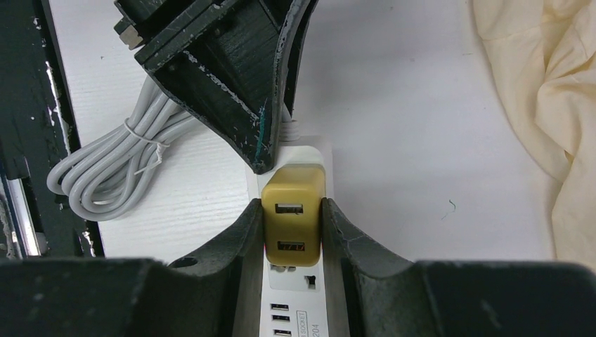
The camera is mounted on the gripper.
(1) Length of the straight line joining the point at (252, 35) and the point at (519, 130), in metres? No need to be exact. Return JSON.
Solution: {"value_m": 0.23}
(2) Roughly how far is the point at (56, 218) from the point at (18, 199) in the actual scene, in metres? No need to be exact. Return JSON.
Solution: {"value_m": 0.03}
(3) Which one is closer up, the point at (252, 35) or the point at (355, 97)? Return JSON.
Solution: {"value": "point at (252, 35)"}
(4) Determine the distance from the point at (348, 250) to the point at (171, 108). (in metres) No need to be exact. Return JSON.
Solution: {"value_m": 0.19}
